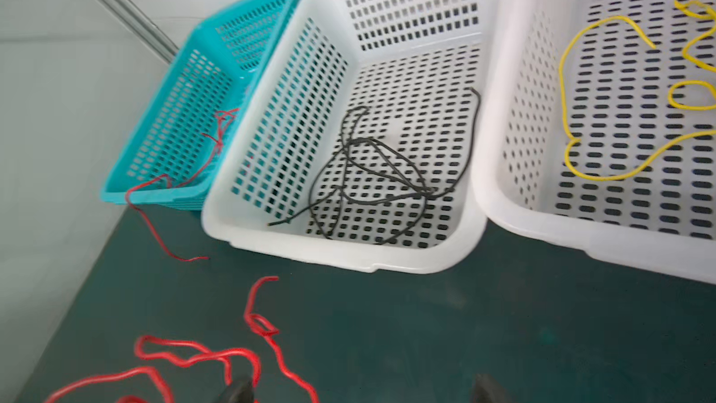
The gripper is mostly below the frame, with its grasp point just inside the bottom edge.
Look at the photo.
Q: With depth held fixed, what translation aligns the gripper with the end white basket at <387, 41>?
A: Just 4.1 centimetres right and 10.3 centimetres up.
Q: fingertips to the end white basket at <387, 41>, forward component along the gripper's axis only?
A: That'd be 41.6 centimetres.
